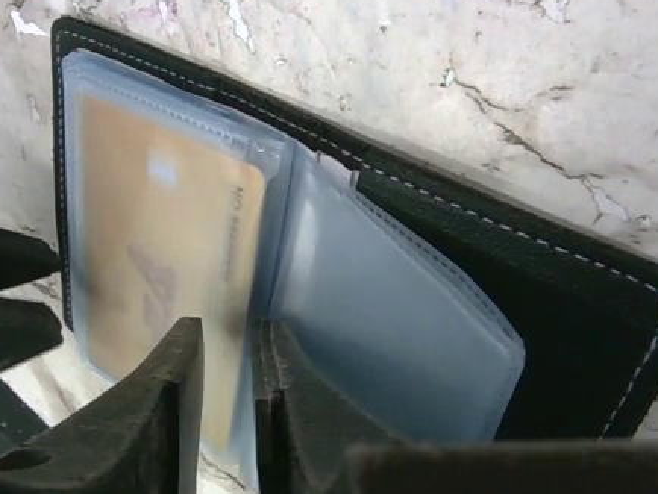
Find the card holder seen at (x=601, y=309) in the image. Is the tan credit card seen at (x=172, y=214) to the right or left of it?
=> left
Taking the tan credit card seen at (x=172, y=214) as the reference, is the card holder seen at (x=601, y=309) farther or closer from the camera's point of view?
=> closer
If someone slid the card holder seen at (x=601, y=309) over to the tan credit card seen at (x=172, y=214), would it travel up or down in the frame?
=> up
